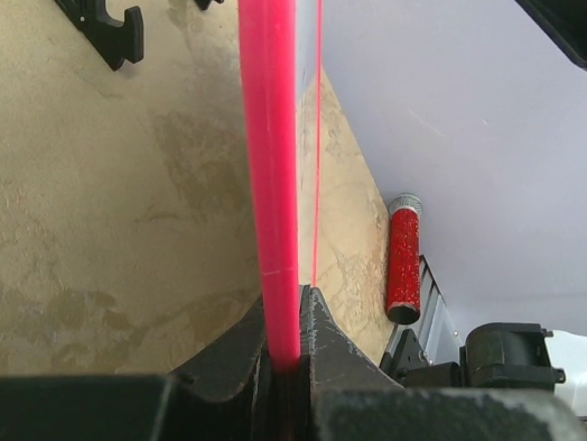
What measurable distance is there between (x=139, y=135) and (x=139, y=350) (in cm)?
13.3

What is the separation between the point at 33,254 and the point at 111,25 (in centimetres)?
14.6

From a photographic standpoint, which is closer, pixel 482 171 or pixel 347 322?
pixel 347 322

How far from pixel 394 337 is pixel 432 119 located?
1.037 feet

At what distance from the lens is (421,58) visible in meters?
0.60

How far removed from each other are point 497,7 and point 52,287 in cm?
59.1

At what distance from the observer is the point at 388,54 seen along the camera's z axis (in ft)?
2.01

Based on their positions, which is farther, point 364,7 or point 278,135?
point 364,7

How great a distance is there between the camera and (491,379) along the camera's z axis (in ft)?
1.16

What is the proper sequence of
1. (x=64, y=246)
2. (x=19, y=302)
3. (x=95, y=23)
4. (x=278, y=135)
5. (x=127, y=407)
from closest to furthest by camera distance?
1. (x=127, y=407)
2. (x=278, y=135)
3. (x=19, y=302)
4. (x=64, y=246)
5. (x=95, y=23)

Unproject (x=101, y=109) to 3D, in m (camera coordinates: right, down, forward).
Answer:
(-0.112, -0.065, 0.262)

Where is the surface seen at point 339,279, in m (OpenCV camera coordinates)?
(0.048, 0.061, 0.447)

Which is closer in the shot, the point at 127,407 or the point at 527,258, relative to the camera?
the point at 127,407

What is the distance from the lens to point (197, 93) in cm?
34.9

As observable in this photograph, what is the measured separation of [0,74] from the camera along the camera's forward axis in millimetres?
218

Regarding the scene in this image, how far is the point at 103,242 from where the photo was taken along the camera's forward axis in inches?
9.15

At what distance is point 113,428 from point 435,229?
684 millimetres

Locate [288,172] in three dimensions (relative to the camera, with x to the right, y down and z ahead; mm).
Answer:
(-1, -7, 60)

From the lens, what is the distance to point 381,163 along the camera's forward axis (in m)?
0.67

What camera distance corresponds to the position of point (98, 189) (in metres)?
0.24

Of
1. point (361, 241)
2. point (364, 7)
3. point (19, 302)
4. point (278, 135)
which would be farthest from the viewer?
point (364, 7)

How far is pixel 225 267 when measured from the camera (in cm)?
30.4

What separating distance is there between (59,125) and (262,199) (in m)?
0.21
